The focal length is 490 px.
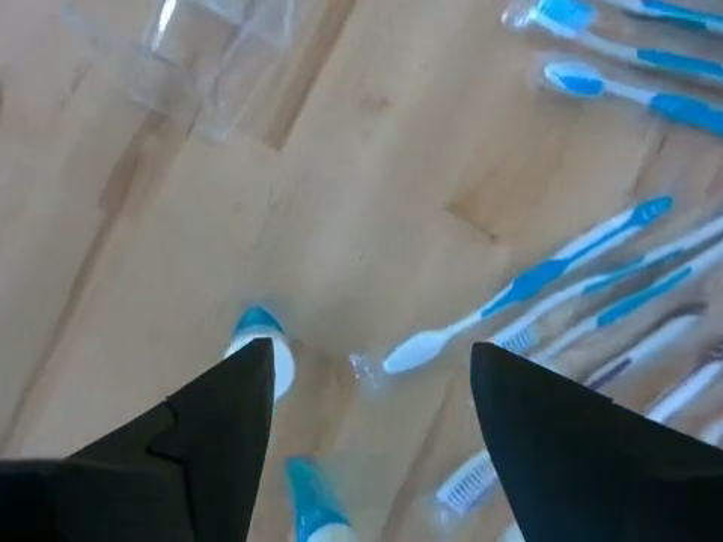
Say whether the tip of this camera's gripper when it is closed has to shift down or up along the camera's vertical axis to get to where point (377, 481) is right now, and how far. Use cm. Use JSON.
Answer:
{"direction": "down", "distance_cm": 9.6}

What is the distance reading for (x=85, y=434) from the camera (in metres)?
0.23

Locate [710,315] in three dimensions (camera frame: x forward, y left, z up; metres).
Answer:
(0.311, -0.214, -0.027)

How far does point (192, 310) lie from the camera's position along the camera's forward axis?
246 millimetres

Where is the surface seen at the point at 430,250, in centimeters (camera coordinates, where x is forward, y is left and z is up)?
(27.7, -3.8, 1.1)

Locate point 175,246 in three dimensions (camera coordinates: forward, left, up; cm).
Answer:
(24.4, 9.6, 1.3)

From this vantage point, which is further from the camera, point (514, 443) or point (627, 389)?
point (627, 389)

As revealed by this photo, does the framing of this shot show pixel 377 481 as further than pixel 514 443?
Yes

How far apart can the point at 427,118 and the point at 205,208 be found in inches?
5.18

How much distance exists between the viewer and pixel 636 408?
30.2 centimetres

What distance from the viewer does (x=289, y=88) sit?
0.26 metres

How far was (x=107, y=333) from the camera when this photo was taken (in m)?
0.23

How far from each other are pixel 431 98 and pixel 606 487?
0.25m

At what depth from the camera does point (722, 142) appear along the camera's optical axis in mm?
311

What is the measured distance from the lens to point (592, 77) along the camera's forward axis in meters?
0.28

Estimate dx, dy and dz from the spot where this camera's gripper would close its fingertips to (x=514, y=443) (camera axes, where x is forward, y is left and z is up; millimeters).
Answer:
(-22, -24, -10)

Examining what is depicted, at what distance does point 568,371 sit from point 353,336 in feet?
0.42

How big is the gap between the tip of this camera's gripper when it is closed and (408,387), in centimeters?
17.1

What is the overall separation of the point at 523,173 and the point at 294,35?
0.15 m

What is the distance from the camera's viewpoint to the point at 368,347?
26.8cm

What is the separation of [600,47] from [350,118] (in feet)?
0.48

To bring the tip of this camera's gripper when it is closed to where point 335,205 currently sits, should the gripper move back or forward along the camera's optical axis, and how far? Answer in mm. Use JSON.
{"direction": "forward", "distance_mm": 154}

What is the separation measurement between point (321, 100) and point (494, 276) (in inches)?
5.45

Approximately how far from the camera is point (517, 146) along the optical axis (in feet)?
0.95

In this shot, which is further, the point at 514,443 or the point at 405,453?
the point at 405,453
